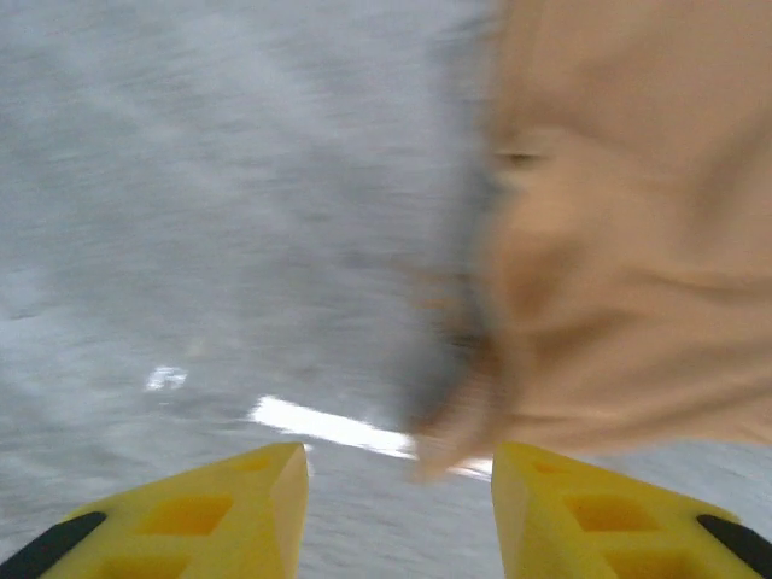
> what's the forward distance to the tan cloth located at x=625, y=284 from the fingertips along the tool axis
60 mm.
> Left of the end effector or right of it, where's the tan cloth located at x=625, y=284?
Right.
